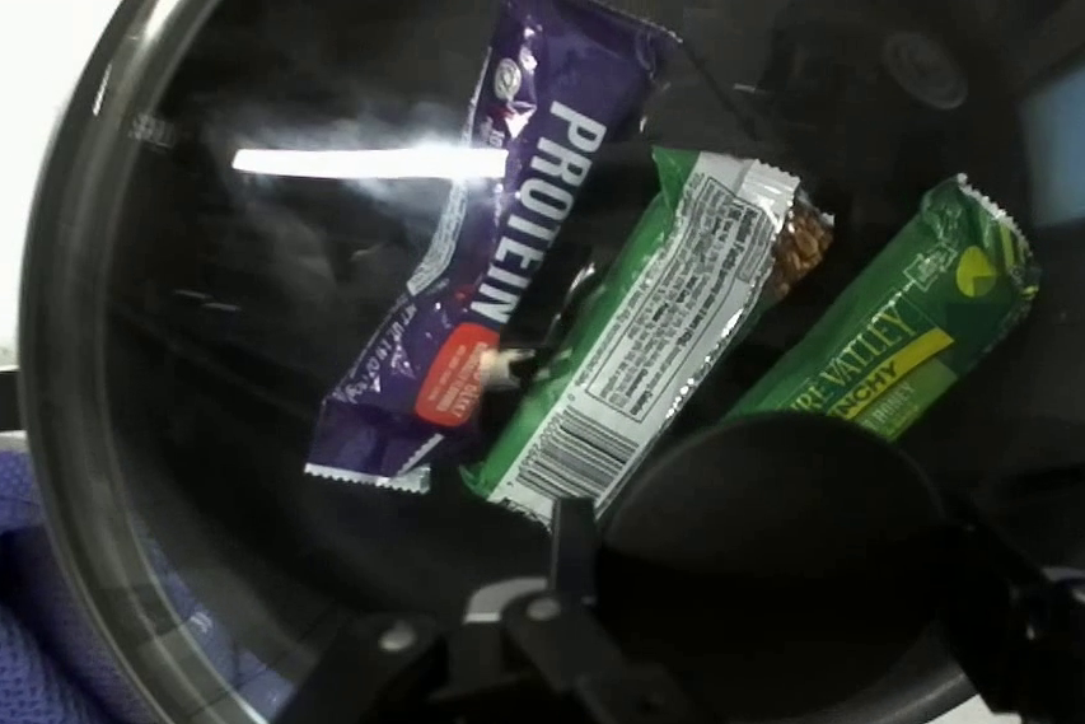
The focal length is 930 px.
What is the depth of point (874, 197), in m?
0.264
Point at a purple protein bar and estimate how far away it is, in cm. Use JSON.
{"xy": [531, 214], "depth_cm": 23.7}
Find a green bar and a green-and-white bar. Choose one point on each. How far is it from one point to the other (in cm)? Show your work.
Green bar: pixel (898, 323), depth ≈ 25.8 cm
Green-and-white bar: pixel (646, 330), depth ≈ 25.7 cm
Offset across the image ≈ 7.0 cm
Depth offset = 25.8 - 25.7 = 0.1 cm
Distance = √(offset across the image² + depth offset²) = √(7.0² + 0.1²) = 7.0 cm
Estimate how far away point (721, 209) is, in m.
0.255
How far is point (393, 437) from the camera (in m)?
0.269
